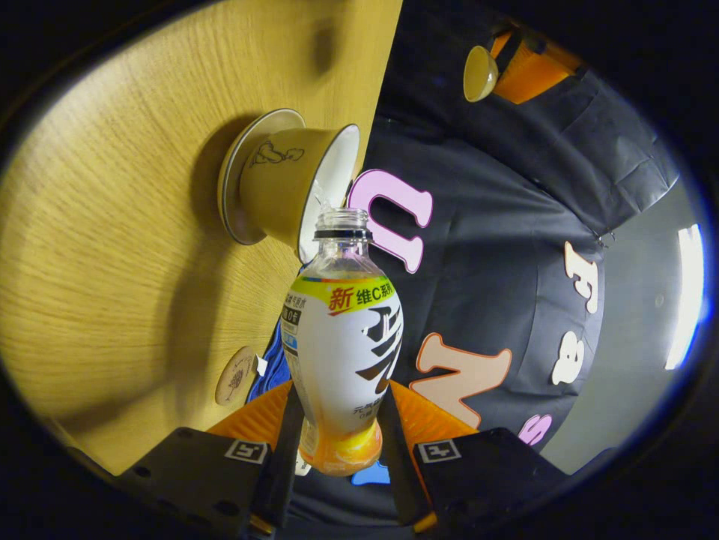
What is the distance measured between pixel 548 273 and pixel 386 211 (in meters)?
0.629

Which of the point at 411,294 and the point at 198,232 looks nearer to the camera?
the point at 198,232

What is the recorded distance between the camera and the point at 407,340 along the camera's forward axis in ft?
2.040

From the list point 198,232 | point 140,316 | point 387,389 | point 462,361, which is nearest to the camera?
point 140,316

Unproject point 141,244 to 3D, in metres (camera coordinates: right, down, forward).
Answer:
(-0.072, -0.010, 0.055)

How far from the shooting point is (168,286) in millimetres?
77

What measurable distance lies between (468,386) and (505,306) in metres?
0.293

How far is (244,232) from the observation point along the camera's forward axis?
0.097m

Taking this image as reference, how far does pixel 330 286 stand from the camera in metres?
0.091

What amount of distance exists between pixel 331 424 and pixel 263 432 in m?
0.037

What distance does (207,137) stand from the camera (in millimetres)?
64

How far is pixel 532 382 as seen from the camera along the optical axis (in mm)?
575

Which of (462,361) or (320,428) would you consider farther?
(462,361)

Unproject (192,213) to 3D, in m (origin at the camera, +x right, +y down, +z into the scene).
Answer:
(-0.068, -0.027, 0.079)

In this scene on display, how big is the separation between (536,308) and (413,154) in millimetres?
713

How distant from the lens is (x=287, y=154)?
0.074 metres

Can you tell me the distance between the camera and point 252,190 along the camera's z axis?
3.15 inches
